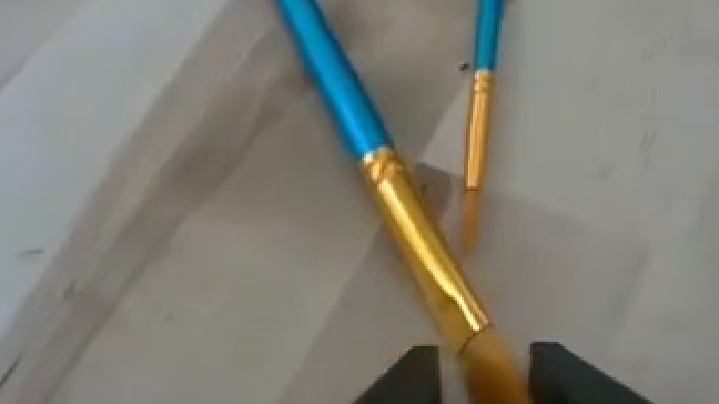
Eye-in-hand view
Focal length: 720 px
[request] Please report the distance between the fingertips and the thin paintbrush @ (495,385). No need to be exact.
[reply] The thin paintbrush @ (495,385) is 2 centimetres away.
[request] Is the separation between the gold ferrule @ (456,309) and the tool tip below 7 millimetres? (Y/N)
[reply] N
